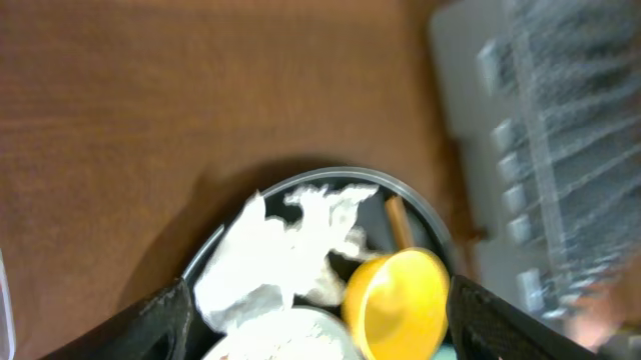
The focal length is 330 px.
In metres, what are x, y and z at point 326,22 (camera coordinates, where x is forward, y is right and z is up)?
(0.340, 0.004, 0.167)

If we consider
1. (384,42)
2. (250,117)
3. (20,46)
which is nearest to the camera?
(20,46)

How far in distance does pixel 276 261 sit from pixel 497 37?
0.35 m

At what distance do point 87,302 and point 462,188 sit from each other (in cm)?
42.1

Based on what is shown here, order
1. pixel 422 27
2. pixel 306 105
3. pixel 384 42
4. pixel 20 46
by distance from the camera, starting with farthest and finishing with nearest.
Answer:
pixel 422 27, pixel 384 42, pixel 306 105, pixel 20 46

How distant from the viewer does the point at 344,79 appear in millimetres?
348

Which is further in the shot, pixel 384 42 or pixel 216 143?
pixel 384 42

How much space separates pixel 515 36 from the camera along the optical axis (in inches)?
14.01

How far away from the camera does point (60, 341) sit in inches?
8.47

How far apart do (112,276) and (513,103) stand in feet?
1.41

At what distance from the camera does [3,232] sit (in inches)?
8.02

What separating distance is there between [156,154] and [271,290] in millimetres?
141

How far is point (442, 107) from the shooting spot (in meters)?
0.43

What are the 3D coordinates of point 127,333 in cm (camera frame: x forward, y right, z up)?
(6.6, -4.0, -3.1)

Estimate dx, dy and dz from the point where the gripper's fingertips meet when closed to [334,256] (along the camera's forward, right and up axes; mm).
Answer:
(229, 13, -42)

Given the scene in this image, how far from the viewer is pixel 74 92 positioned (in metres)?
0.23

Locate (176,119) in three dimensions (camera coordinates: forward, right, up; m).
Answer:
(0.260, -0.117, 0.050)

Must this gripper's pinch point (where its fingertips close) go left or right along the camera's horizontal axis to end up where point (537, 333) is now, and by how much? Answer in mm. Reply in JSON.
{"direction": "right", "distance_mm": 42}

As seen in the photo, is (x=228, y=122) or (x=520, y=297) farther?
(x=520, y=297)

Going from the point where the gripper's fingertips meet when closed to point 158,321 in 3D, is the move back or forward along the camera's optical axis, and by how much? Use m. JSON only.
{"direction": "back", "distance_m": 0.018}

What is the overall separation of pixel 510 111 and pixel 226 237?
0.34 meters

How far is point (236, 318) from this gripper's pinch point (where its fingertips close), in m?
0.19

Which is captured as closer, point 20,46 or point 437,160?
point 20,46

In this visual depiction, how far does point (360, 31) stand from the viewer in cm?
36.3

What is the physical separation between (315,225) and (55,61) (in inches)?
8.88

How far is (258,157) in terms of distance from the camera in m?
0.29

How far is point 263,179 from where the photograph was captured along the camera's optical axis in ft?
0.97
